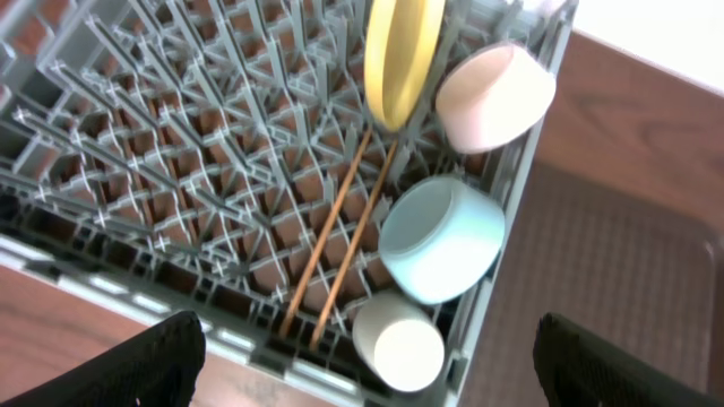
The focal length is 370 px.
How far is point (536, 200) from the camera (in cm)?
43.8
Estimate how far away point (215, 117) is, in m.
0.420
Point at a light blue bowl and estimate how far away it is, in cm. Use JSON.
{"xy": [444, 227], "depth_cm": 29.0}
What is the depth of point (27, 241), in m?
0.360
